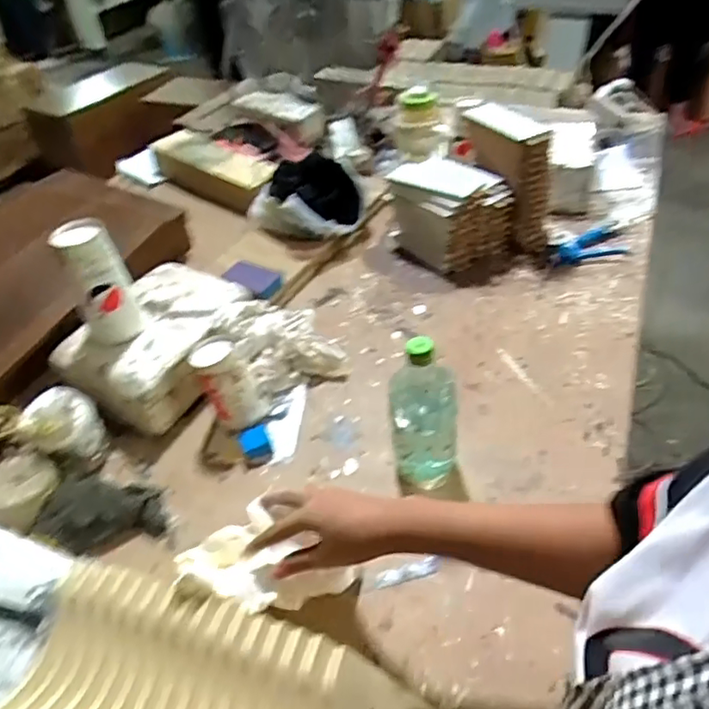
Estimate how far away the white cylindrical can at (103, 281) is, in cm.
85.8
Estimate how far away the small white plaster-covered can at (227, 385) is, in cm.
83.7
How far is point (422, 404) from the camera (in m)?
0.667
